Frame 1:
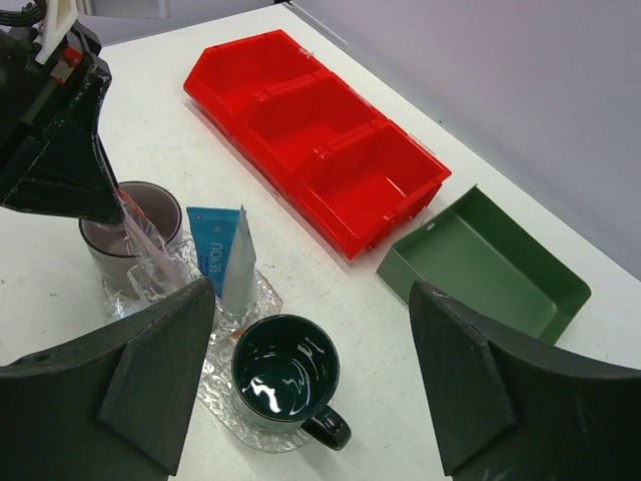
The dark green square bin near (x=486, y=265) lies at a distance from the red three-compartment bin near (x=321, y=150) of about 27.8 cm.
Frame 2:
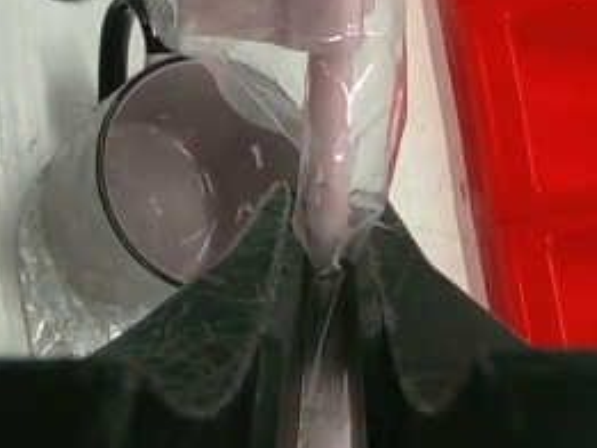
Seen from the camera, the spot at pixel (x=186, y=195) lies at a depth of 40.6 cm.
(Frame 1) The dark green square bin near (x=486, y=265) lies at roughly 54.5 cm from the camera.
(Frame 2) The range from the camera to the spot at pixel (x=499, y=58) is 47.3 cm.
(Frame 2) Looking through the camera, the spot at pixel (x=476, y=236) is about 49.8 cm away.
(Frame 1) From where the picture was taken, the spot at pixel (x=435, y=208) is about 58.8 cm away.
